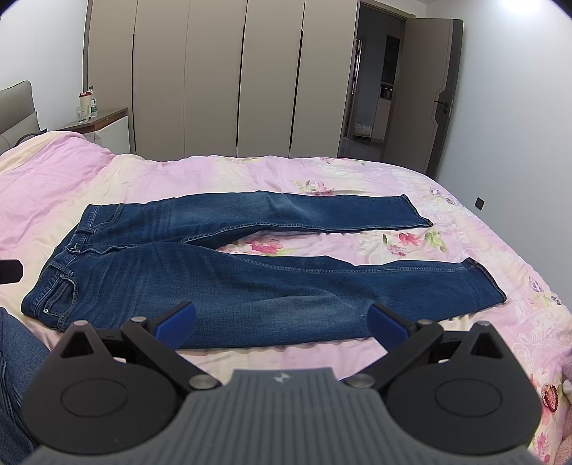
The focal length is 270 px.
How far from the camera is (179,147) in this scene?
1890 millimetres

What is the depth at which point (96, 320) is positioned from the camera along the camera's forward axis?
348 millimetres

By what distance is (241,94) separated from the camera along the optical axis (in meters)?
1.75

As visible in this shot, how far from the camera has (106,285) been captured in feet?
1.35

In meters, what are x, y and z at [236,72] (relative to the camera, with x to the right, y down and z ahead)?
(-0.345, -1.219, 1.647)

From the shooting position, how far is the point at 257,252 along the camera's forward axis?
21.64 inches

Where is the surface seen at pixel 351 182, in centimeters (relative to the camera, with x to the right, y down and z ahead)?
(23.3, -20.1, 90.0)

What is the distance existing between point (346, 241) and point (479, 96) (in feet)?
7.11

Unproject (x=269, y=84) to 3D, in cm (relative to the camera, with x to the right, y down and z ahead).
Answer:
(-10.8, -114.9, 174.1)

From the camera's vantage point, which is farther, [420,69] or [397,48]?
[397,48]

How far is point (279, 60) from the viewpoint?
5.391 feet

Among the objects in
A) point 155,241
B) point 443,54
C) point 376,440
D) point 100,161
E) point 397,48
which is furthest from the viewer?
point 397,48

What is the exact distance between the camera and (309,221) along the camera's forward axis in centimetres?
65.1

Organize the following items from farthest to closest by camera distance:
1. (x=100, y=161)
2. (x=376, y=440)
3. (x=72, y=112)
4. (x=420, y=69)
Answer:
(x=420, y=69)
(x=72, y=112)
(x=100, y=161)
(x=376, y=440)

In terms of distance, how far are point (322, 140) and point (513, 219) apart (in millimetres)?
1679

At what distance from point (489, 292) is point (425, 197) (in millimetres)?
520

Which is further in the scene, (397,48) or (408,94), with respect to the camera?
(397,48)

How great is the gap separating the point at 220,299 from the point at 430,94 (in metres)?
2.65

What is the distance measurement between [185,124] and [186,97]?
8.58 inches

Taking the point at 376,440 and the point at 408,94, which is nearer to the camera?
the point at 376,440

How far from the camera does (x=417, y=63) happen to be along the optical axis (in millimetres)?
2035

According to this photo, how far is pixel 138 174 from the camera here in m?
0.80

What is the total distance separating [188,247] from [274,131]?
5.598 feet
